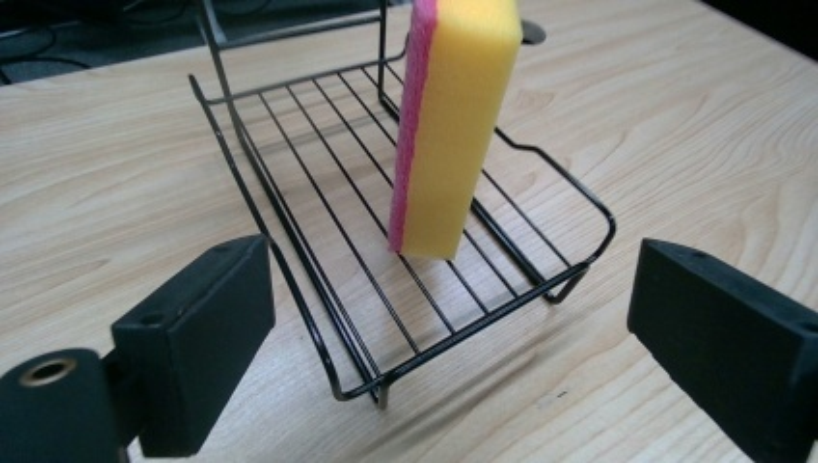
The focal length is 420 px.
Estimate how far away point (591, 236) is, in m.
0.259
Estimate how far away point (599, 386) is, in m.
0.202
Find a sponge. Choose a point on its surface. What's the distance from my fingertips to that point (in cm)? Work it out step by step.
Where the fingertips would meet: pixel (444, 259), depth ≈ 11.4 cm
Sponge: pixel (467, 31), depth ≈ 11.0 cm
Ahead = object depth − fingertip depth = 11.0 − 11.4 = -0.4 cm
Right of the fingertips ≈ 0.6 cm
Down from the fingertips ≈ -6.0 cm
Total distance = √(ahead² + right² + down²) = √((-0.4)² + 0.6² + (-6.0)²) = 6.0 cm
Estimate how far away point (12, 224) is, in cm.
22.1
